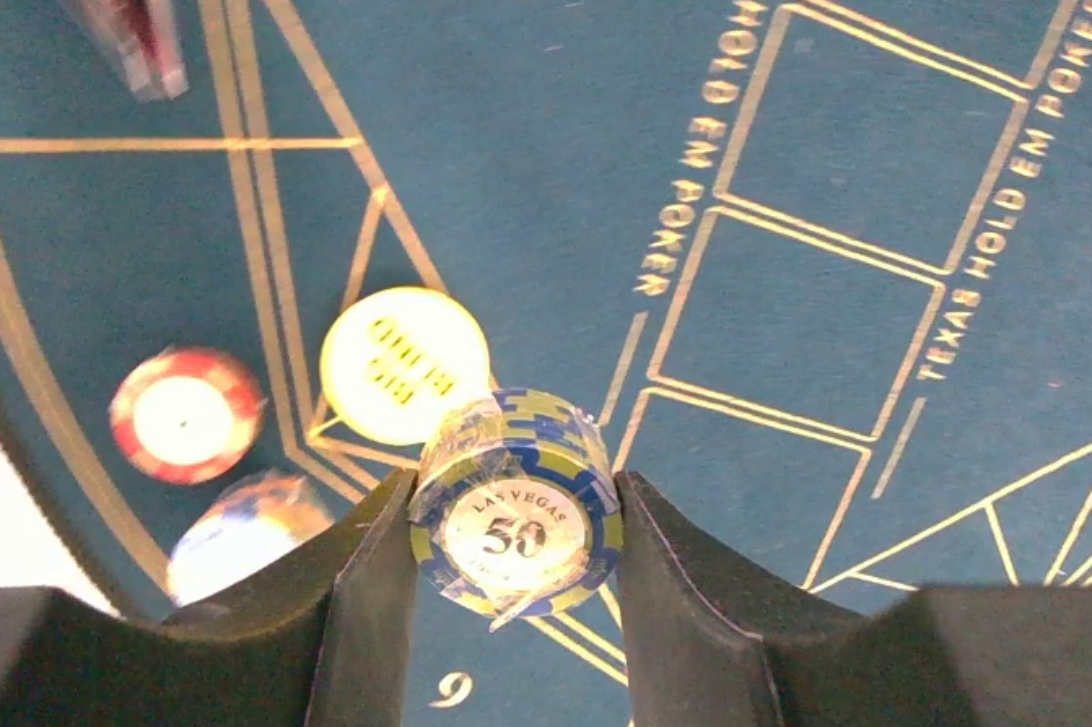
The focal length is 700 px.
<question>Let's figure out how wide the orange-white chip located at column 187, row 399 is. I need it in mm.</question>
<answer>Looks like 44 mm.</answer>
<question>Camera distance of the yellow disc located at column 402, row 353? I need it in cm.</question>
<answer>It's about 22.1 cm away.</answer>
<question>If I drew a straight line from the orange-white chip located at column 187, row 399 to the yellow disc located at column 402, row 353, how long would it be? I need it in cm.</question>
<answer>Roughly 6.5 cm.</answer>
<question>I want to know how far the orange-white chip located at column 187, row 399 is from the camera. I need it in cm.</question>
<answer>It's about 21.0 cm away.</answer>
